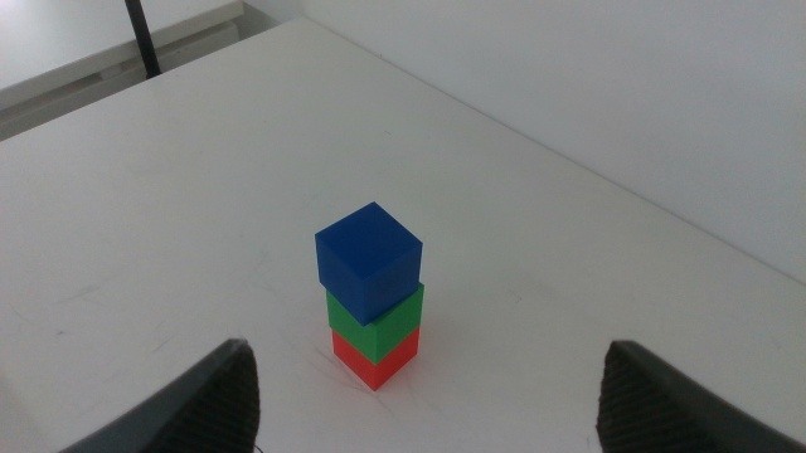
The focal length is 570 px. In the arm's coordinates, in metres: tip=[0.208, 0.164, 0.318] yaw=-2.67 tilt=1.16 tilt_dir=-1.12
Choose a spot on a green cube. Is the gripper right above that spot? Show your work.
Green cube: pixel (375, 337)
Going straight down, the gripper lands: below the picture
Offset right in the picture ≈ -0.013 m
Offset up in the picture ≈ 0.170 m
Picture right, in the arm's axes = (cos(yaw), sin(yaw)) = (cos(-2.67), sin(-2.67)) = (-0.891, -0.454)
Picture up, in the arm's axes = (-sin(yaw), cos(yaw)) = (0.454, -0.891)
Move = offset right × picture right + offset up × picture up = -0.013 × (-0.891, -0.454) + 0.170 × (0.454, -0.891) = (0.089, -0.146) m
Goal = tip + move = (0.208, 0.164) + (0.089, -0.146) = (0.297, 0.018) m
Length of the move = √(0.089² + (-0.146)²) = 0.171 m
Lined up (within 0.02 m)? 0.171 ≥ 0.02, so no
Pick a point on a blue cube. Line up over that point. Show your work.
Blue cube: pixel (368, 249)
Going straight down, the gripper lands: below the picture
Offset right in the picture ≈ -0.021 m
Offset up in the picture ≈ 0.192 m
Picture right, in the arm's axes = (cos(yaw), sin(yaw)) = (cos(-2.67), sin(-2.67)) = (-0.891, -0.454)
Picture up, in the arm's axes = (-sin(yaw), cos(yaw)) = (0.454, -0.891)
Move = offset right × picture right + offset up × picture up = -0.021 × (-0.891, -0.454) + 0.192 × (0.454, -0.891) = (0.106, -0.162) m
Goal = tip + move = (0.208, 0.164) + (0.106, -0.162) = (0.314, 0.002) m
Length of the move = √(0.106² + (-0.162)²) = 0.194 m
Lined up already (within 0.02 m)? 0.194 ≥ 0.02, so no
